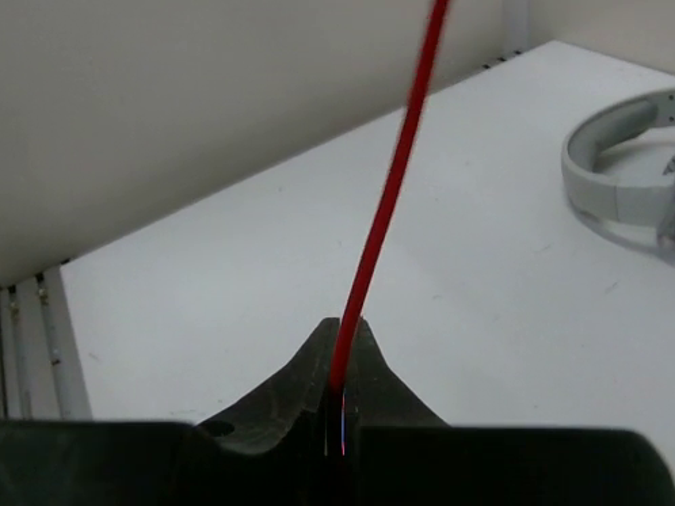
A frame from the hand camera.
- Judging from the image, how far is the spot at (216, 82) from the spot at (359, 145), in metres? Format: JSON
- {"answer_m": 0.177}
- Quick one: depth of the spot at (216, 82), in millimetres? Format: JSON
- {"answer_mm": 610}
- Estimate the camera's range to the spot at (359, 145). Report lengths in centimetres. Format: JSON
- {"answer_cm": 62.5}
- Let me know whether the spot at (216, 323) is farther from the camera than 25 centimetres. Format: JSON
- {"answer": true}
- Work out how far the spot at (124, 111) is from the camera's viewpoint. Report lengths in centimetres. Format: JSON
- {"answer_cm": 58.0}
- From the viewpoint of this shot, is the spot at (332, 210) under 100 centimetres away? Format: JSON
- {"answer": true}
